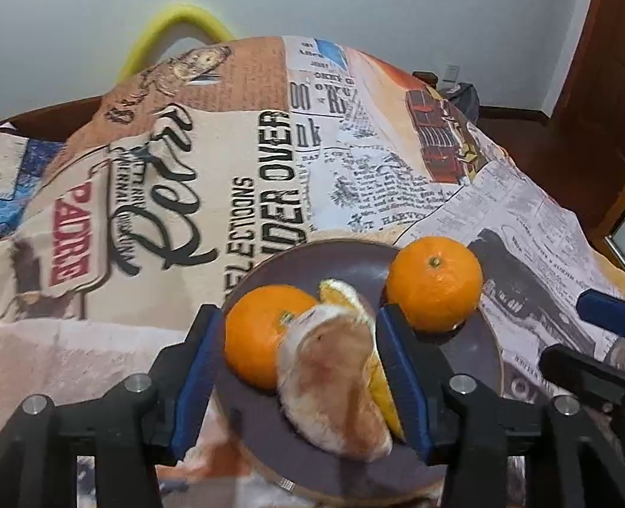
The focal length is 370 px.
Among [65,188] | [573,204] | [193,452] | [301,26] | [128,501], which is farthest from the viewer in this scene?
[573,204]

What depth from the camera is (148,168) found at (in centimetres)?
35.5

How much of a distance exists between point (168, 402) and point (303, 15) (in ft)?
4.83

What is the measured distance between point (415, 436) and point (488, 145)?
0.54 m

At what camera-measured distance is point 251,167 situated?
40.5cm

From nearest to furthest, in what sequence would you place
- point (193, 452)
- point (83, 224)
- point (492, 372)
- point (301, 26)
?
1. point (193, 452)
2. point (492, 372)
3. point (83, 224)
4. point (301, 26)

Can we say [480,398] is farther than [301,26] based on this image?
No

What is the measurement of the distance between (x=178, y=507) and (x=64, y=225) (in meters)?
0.25

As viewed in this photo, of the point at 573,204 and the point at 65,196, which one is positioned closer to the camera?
the point at 65,196

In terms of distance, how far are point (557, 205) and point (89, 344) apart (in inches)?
19.91

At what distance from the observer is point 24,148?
2.022 feet

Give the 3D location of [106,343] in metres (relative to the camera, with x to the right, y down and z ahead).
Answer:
(-0.132, 0.061, 0.207)

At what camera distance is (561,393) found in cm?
21.6

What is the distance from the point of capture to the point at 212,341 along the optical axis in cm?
10.4

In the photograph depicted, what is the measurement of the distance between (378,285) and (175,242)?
173 millimetres

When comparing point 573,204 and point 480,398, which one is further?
point 573,204

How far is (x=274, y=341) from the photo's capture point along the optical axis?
19.3 centimetres

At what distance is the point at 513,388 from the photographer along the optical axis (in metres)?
0.22

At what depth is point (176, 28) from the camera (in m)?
1.07

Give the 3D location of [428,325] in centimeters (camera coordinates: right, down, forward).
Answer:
(7.6, 4.7, 22.9)

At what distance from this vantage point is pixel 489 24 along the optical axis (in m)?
1.40

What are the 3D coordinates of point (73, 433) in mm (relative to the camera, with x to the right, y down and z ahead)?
(-52, 41, 61)

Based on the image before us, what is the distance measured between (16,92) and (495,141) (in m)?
2.29
